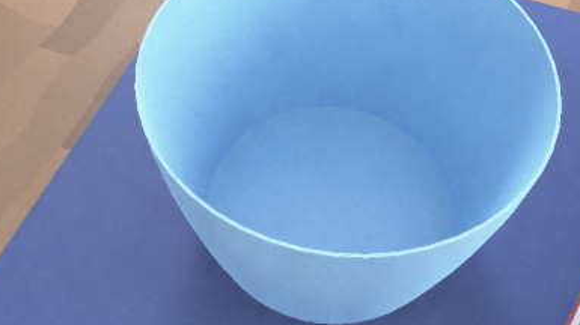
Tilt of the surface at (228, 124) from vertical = 15 deg
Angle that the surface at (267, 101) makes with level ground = 75 deg
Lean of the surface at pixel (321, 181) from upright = 90 deg
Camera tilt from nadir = 34 deg
